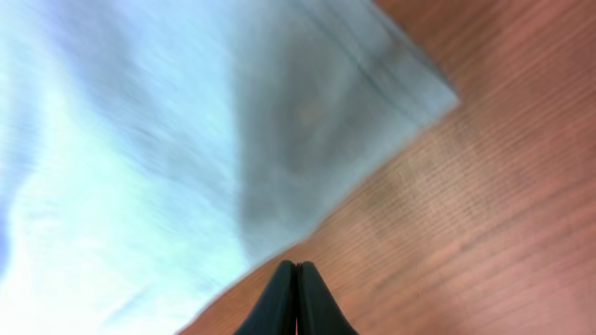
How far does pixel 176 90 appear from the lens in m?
0.115

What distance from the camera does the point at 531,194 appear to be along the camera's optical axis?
125mm

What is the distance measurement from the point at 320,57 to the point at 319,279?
73 millimetres

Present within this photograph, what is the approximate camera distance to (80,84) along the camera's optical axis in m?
0.116

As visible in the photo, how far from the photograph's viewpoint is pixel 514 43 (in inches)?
3.91

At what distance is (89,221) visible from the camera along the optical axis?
5.84 inches

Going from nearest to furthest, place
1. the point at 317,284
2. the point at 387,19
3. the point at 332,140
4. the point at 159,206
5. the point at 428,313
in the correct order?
the point at 317,284
the point at 387,19
the point at 332,140
the point at 159,206
the point at 428,313

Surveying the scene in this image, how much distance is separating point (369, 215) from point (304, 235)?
31 millimetres

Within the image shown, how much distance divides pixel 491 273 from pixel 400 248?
47mm

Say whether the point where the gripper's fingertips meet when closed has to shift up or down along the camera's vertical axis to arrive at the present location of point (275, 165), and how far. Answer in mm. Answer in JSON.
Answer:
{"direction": "up", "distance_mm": 35}

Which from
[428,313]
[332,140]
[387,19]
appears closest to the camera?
[387,19]

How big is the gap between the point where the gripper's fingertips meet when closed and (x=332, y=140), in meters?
0.054

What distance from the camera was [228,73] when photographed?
110 mm

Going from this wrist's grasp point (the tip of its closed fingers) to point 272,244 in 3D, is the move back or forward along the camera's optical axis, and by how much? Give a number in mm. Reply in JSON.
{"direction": "forward", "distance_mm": 51}

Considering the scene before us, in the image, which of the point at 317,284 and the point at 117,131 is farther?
the point at 117,131

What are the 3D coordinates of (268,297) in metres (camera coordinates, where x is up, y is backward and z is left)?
(-0.030, -0.068, 0.006)

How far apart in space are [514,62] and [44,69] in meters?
0.171

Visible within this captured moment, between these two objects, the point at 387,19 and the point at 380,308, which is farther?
the point at 380,308

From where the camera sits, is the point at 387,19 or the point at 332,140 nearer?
the point at 387,19

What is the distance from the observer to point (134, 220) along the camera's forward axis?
14.6 cm

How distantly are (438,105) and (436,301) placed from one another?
106 millimetres

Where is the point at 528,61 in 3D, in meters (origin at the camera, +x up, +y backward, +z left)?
(0.036, -0.102, -0.079)

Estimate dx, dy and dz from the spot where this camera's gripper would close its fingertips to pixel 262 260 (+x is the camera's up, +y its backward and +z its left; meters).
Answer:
(-0.012, -0.056, 0.016)

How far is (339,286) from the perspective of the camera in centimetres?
15.7

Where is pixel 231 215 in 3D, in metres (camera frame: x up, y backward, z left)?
(-0.023, -0.140, 0.029)

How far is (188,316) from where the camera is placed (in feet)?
0.579
